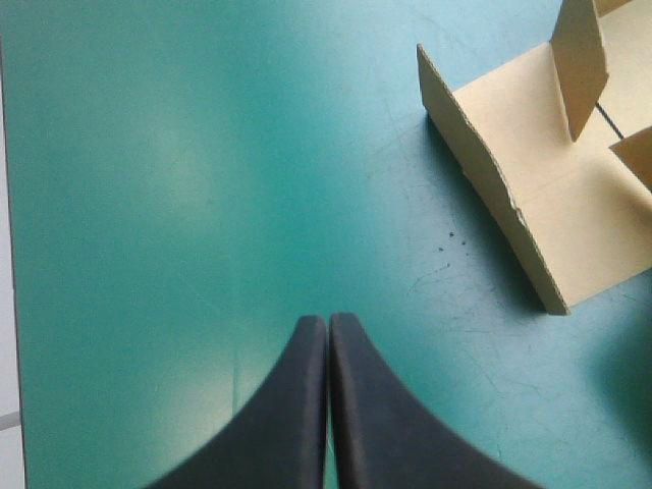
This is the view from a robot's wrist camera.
Which has the lower depth value, the surface at (258,445) or the surface at (442,245)? Answer in a sentence.
=> Of the surface at (258,445) and the surface at (442,245), the shallower in depth is the surface at (258,445).
I'm wondering how far the surface at (258,445) is from the surface at (339,345). I need it in cm. Answer in a sentence.
=> The segment joining the surface at (339,345) and the surface at (258,445) has a length of 3.4 centimeters.
Quick one: the surface at (339,345) or the surface at (115,438), which is farther out from the camera? Answer in a sentence.
=> Between the surface at (115,438) and the surface at (339,345), the more distant from the lens is the surface at (115,438).
How far is the surface at (179,391) to the surface at (115,438)? I need it in cm. Answer in a sentence.
=> The distance of the surface at (179,391) from the surface at (115,438) is about 6.2 centimeters.
